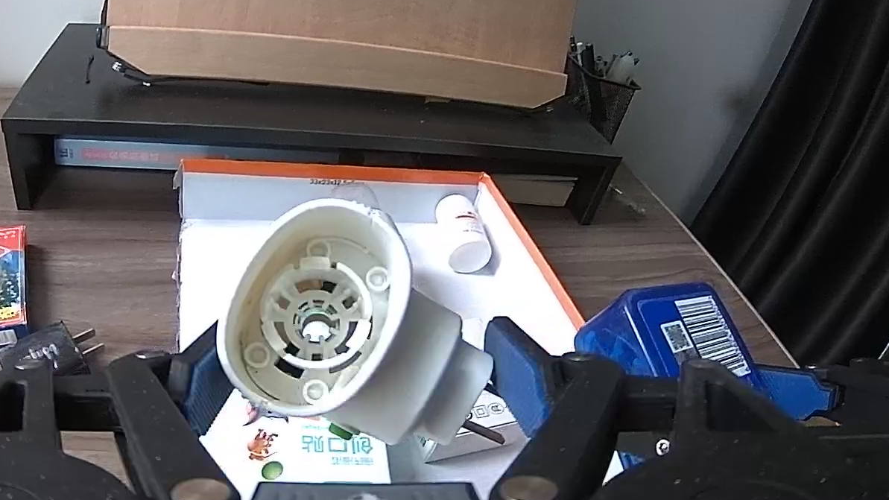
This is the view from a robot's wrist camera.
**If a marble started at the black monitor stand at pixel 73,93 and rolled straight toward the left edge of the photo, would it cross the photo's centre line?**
no

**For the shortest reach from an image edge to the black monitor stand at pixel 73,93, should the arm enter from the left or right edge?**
left

